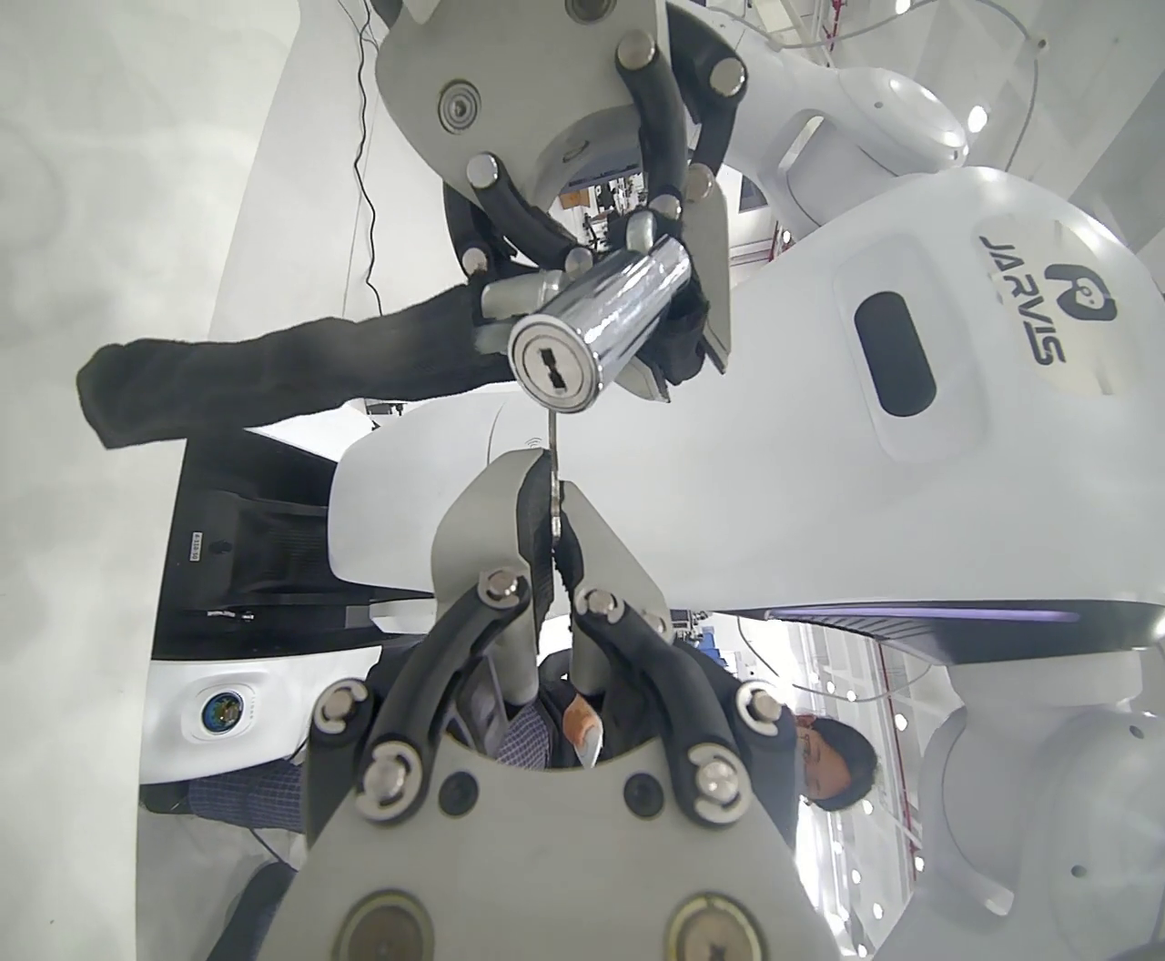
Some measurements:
<question>What's the distance to the chrome lock cylinder from the camera position?</question>
<answer>Roughly 0.077 meters from the viewpoint.</answer>
<question>Jaw opening for the chrome lock cylinder?</question>
<answer>Just about 0.018 meters.</answer>
